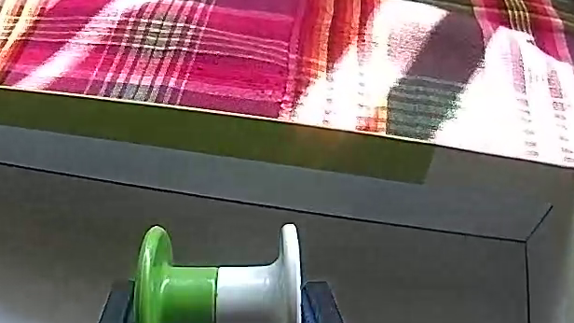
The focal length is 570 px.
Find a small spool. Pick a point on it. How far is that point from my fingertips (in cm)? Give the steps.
Where the fingertips would meet: at (218, 314), depth ≈ 12.9 cm
Small spool: at (184, 306), depth ≈ 10.2 cm
Forward = object depth − fingertip depth = 10.2 − 12.9 = -2.7 cm
Right of the fingertips ≈ -0.7 cm
Down from the fingertips ≈ -0.9 cm
Distance = √(forward² + right² + down²) = √((-2.7)² + (-0.7)² + (-0.9)²) = 2.9 cm
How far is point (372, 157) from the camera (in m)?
0.128
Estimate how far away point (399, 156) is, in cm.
12.5
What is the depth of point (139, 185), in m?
0.158
